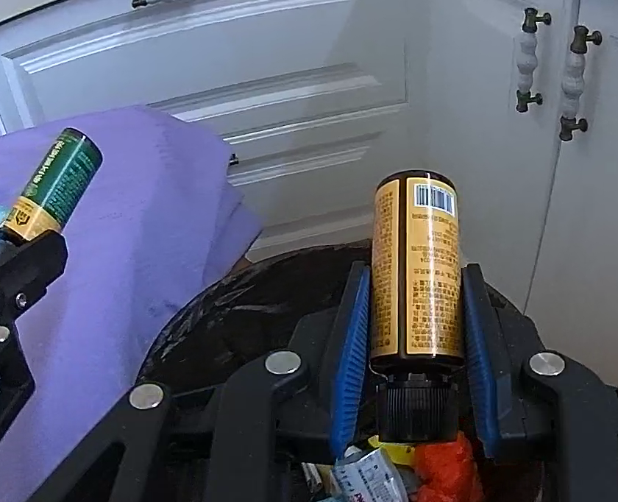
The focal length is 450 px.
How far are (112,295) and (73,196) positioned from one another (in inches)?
3.42

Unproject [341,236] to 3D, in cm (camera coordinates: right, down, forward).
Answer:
(7.0, -3.2, 99.2)

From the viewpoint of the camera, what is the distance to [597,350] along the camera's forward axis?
0.448 meters

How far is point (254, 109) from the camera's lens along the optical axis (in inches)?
29.91

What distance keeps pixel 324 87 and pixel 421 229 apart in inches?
27.45

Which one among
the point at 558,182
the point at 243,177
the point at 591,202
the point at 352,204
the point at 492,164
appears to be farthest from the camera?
the point at 352,204

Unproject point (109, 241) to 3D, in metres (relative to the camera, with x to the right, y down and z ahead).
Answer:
(-0.132, -0.001, 0.278)

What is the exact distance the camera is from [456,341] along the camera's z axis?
0.332ft

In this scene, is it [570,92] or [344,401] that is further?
[570,92]

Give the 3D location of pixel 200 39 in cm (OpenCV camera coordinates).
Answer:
(-18.8, -32.3, 65.7)

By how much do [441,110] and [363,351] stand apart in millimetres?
693

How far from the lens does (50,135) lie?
41.5cm

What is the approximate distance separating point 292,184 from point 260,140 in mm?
118

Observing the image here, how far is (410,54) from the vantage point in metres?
0.724

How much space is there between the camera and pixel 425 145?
845mm

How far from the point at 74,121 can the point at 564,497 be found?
1.672 ft

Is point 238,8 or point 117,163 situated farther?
point 238,8

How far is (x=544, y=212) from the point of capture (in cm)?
48.8

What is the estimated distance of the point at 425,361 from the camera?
0.325ft

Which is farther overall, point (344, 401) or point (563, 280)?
point (563, 280)

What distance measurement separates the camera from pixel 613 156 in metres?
0.338

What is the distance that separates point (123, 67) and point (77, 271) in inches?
20.94

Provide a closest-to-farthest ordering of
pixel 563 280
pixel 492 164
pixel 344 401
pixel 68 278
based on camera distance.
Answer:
pixel 344 401 → pixel 68 278 → pixel 563 280 → pixel 492 164
